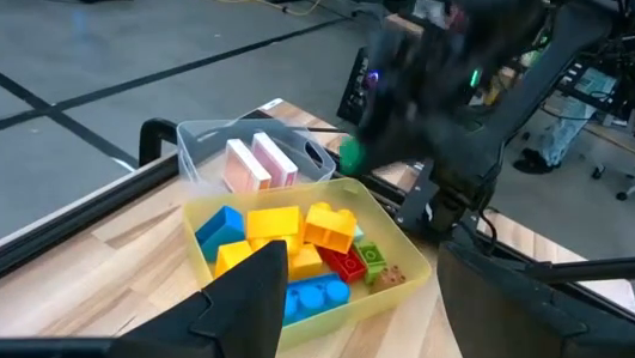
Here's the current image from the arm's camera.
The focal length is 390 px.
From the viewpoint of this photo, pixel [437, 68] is 32.0 cm away.
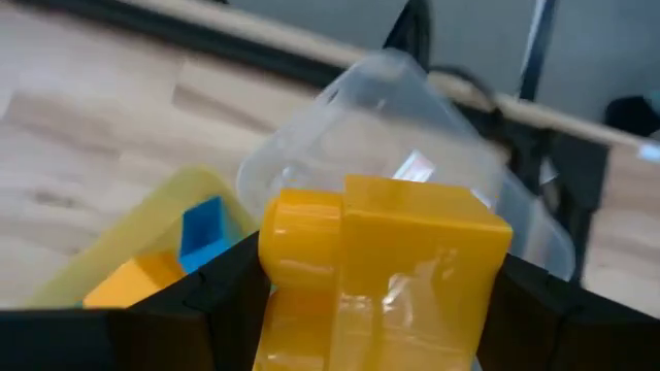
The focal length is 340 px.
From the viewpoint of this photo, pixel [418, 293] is 8.0 cm away.
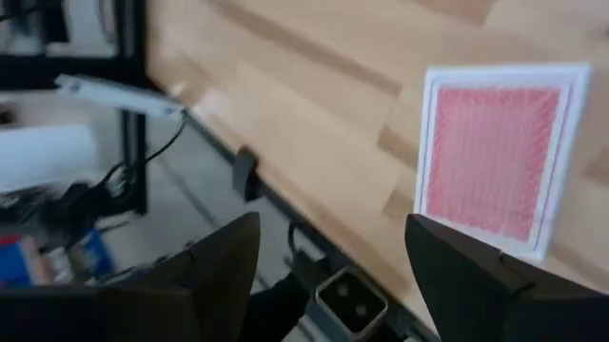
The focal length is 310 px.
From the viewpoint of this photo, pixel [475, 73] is 16.0 cm away.
